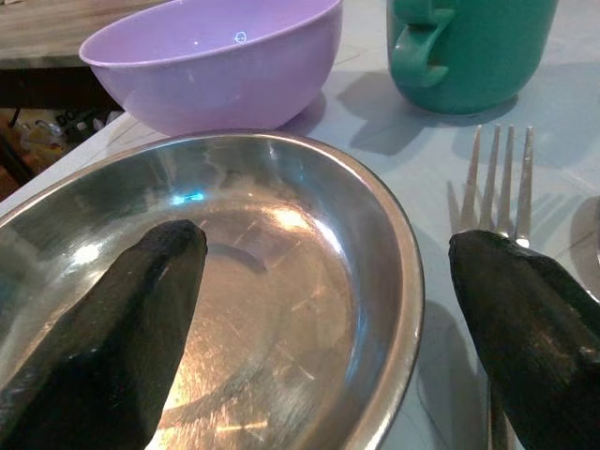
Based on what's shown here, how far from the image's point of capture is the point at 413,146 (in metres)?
0.19

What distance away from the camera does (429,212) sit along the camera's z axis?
15.2 centimetres

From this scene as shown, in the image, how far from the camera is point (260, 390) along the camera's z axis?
114 millimetres

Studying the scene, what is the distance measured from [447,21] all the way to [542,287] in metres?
0.13

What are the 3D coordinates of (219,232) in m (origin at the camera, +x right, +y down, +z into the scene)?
(-0.036, 0.005, 0.168)

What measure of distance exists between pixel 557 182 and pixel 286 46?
0.12 metres

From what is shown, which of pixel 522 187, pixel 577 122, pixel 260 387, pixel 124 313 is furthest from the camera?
pixel 577 122

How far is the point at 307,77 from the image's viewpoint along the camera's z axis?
0.19 meters

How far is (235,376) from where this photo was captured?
11.9 centimetres

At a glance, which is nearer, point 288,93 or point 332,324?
point 332,324

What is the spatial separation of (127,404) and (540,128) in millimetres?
203

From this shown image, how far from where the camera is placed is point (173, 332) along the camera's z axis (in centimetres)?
7.6

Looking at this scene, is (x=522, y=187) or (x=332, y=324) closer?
(x=332, y=324)

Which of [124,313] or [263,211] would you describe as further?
[263,211]

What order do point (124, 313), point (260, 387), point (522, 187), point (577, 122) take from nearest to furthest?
point (124, 313) < point (260, 387) < point (522, 187) < point (577, 122)

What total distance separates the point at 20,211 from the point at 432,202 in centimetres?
17.0

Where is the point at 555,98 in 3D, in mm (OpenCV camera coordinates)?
(136, -65, 202)

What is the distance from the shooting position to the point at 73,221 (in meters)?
0.17

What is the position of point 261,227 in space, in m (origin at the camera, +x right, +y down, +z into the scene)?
(-0.017, 0.003, 0.163)

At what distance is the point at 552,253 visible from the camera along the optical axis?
129 millimetres

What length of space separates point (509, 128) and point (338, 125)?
3.46 inches

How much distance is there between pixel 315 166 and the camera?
5.81 inches

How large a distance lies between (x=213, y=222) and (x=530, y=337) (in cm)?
13.5
